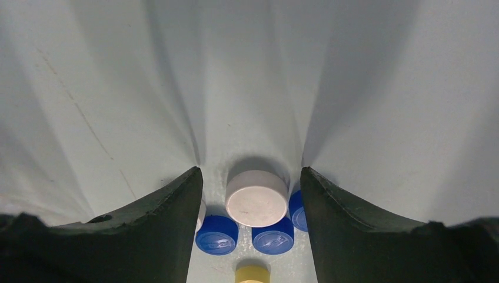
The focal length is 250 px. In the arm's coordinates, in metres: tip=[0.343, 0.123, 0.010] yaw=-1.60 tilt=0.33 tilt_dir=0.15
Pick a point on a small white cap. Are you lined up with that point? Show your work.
Small white cap: pixel (257, 188)
Spot straight below the gripper: (251, 166)
Offset right in the picture ≈ 0.004 m
Offset up in the picture ≈ -0.009 m
Picture right, in the arm's axes = (cos(yaw), sin(yaw)) = (cos(-1.60), sin(-1.60)) = (-0.029, -1.000)
Picture up, in the arm's axes = (-sin(yaw), cos(yaw)) = (1.000, -0.029)
Move = offset right · picture right + offset up · picture up = 0.004 · (-0.029, -1.000) + (-0.009) · (1.000, -0.029) = (-0.009, -0.004) m
Target = tip + move = (0.343, 0.123) + (-0.009, -0.004) = (0.334, 0.119) m
Distance to move = √((-0.009)² + (-0.004)²) = 0.010 m
Lined up (within 0.02 m)? 0.010 < 0.02, so yes
